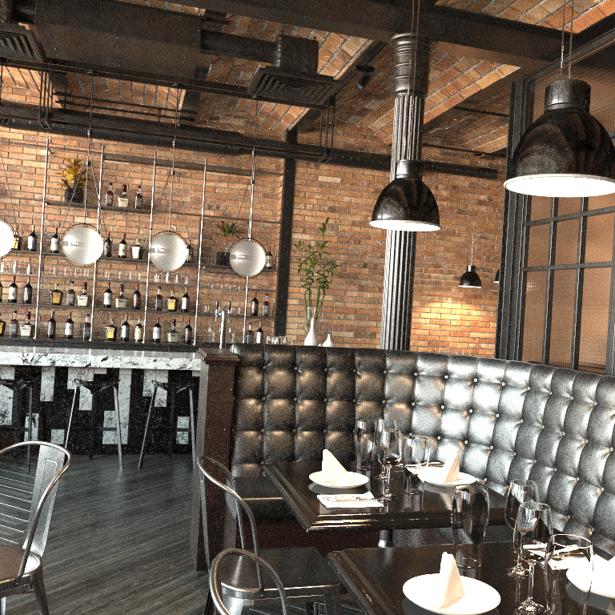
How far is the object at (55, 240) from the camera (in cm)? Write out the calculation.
Edges: (56, 227), (56, 253)
Actual span ~ 29.1 cm
Span in the image = 253 - 227 = 26 px
Focal length ~ 710 px
Distance from the camera = focal length * actual span / span in the image = 710 * 29.1 / 26 = 794.7 cm
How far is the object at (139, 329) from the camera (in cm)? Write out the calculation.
Edges: (140, 318), (140, 342)
Actual span ~ 28.1 cm
Span in the image = 342 - 318 = 24 px
Distance from the camera = focal length * actual span / span in the image = 710 * 28.1 / 24 = 831.3 cm
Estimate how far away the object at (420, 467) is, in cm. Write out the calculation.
Edges: (401, 467), (444, 464)
Actual span ~ 18.7 cm
Span in the image = sqrt((444 - 401)**2 + (467 - 464)**2) = 43 px
Distance from the camera = focal length * actual span / span in the image = 710 * 18.7 / 43 = 308.8 cm
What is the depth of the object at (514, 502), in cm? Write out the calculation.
Edges: (525, 479), (511, 576)
Actual span ~ 26.2 cm
Span in the image = sqrt((525 - 511)**2 + (576 - 479)**2) = 98 px
Distance from the camera = focal length * actual span / span in the image = 710 * 26.2 / 98 = 189.8 cm
